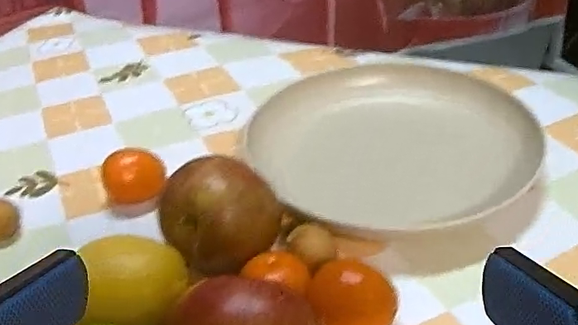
Prompt: For the lemon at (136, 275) to come early in a sideways sweep across the picture, which side should the sweep start on, left or right?
Response: left

Prompt: Trimming one side off the image so that the small round orange tangerine at (131, 174) stays in, which side goes, the left or right?
Response: right

Prompt: In pixel coordinates where y counts downward from the top row, which of the small round orange tangerine at (131, 174) or the lemon has the larger y value?
Response: the lemon

